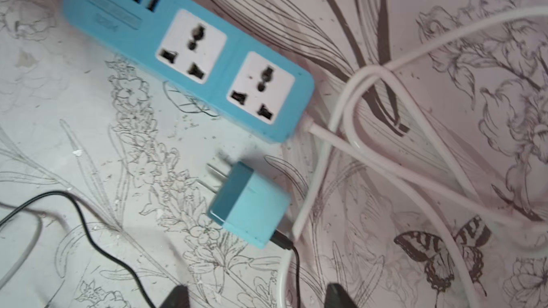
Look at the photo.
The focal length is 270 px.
If a person described the blue power strip as being to the left of the teal charger plug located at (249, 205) here, did they get it right? Format: JSON
=> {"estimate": "yes"}
If x increases rightward in the image, is the image x of the teal charger plug minus the image x of the blue power strip negative or positive? Format: JSON
=> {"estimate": "positive"}
